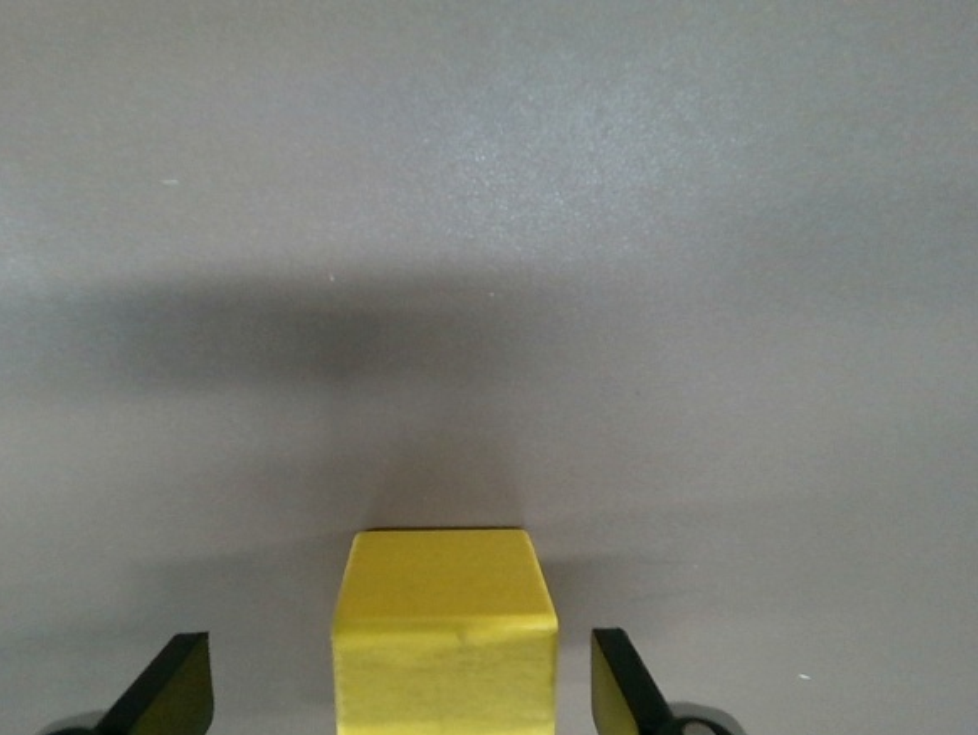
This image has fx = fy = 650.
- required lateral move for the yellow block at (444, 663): Right.
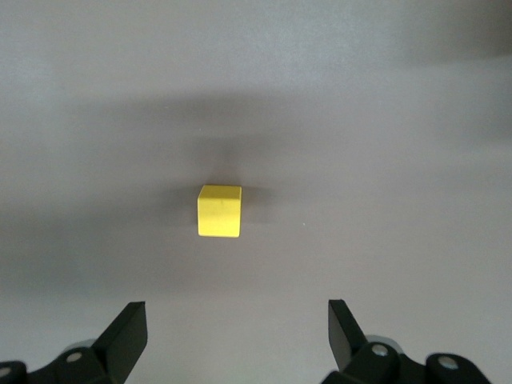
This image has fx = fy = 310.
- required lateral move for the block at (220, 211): Left.
